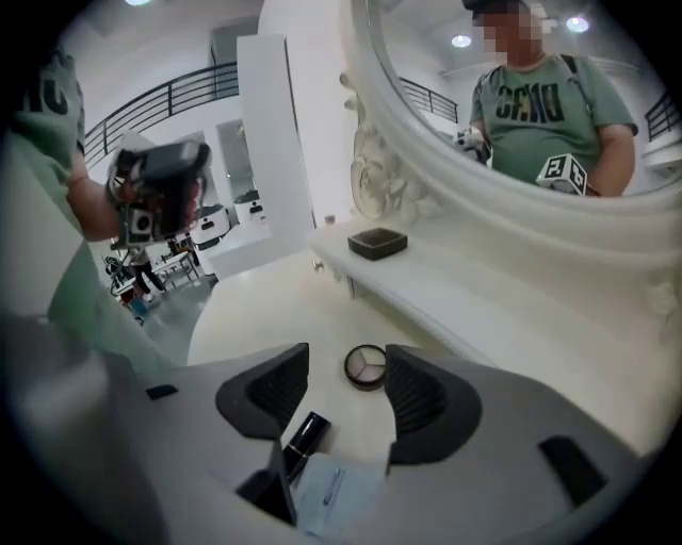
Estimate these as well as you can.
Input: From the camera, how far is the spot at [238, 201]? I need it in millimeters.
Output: 1737 millimeters
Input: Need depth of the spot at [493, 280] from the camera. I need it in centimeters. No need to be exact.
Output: 13 centimeters
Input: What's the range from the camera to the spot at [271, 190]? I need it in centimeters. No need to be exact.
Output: 70 centimeters
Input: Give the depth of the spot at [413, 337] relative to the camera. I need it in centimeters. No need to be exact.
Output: 19 centimeters
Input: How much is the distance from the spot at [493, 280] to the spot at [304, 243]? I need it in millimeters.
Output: 859 millimeters
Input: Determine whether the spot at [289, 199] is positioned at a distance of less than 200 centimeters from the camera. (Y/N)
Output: Y
